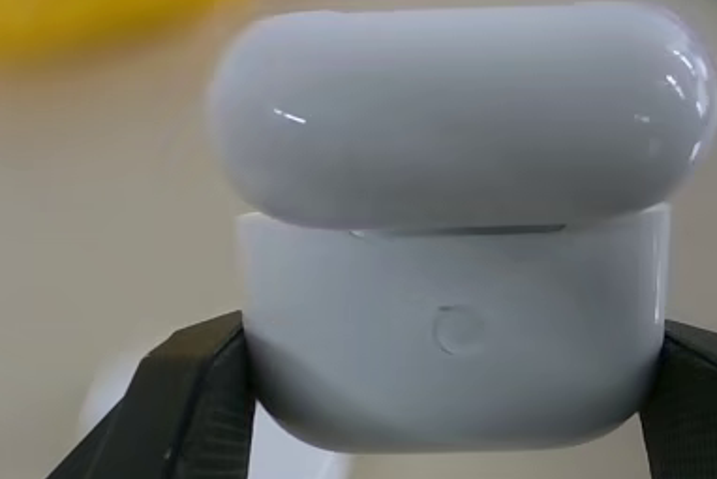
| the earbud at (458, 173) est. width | 4.9 cm |
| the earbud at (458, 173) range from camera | 7.3 cm |
